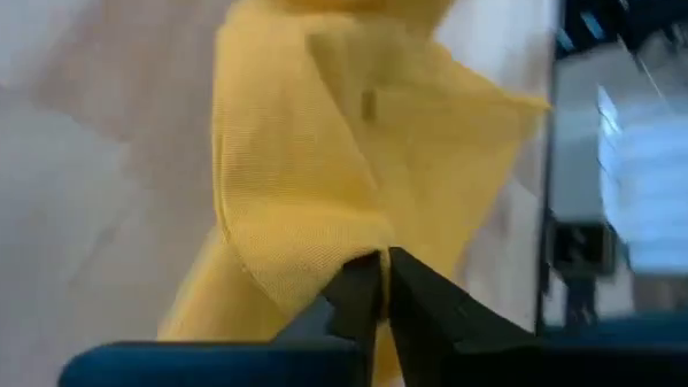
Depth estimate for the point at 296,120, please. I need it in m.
About 0.12 metres.

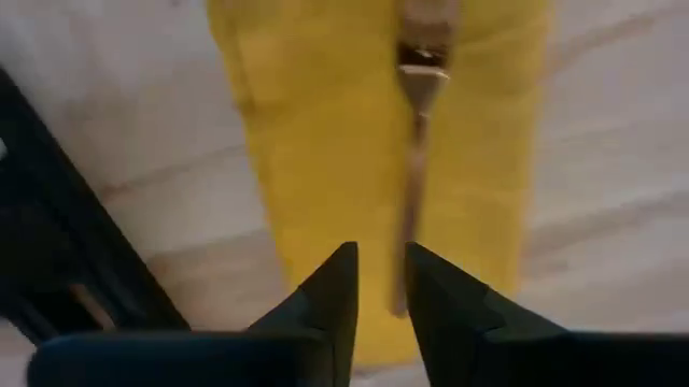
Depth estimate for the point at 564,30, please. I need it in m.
About 0.14 metres.

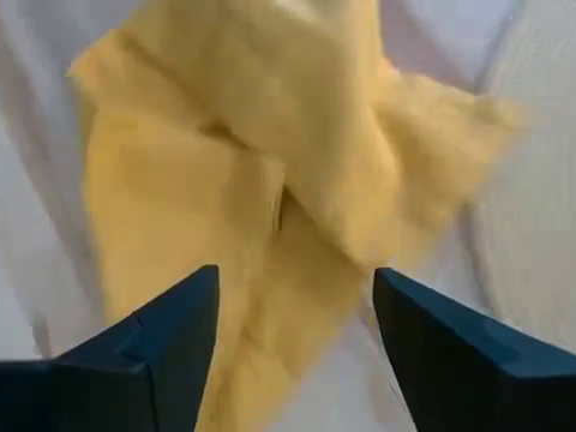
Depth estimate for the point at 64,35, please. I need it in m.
About 0.25 metres.

